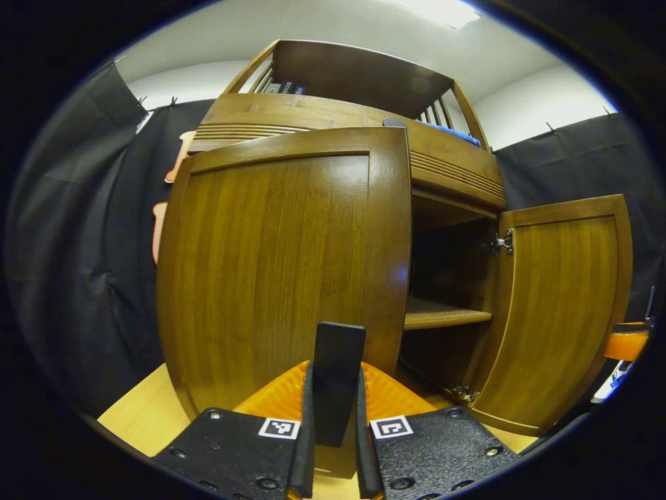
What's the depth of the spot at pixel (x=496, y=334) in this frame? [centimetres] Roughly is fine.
It's 32 cm away.
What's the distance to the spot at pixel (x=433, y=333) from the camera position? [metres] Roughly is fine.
0.53 m from the camera.
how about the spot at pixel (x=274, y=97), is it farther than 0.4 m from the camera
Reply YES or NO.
NO.
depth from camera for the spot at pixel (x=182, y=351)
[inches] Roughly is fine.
Approximately 7 in.
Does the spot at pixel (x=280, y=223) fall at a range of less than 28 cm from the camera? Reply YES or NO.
YES.
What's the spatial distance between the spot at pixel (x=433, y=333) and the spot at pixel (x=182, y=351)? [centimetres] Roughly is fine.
Close to 59 cm.
